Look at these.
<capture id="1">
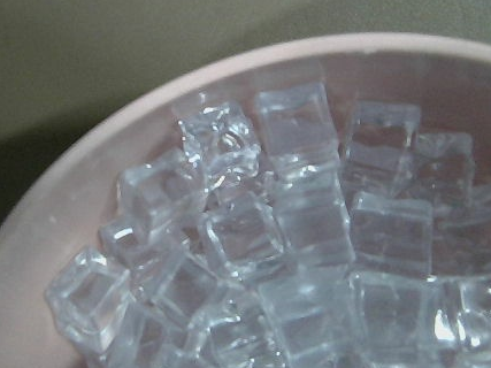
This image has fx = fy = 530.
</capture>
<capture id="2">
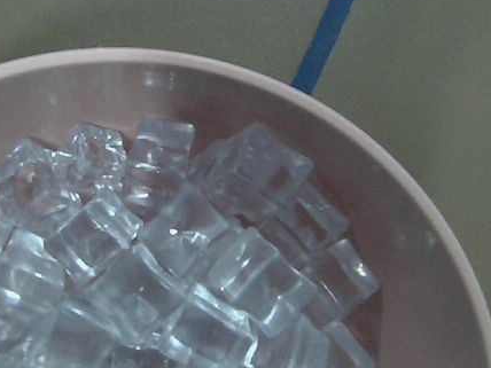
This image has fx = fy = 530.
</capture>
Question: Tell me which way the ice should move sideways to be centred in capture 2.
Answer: right

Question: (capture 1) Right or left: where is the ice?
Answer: right

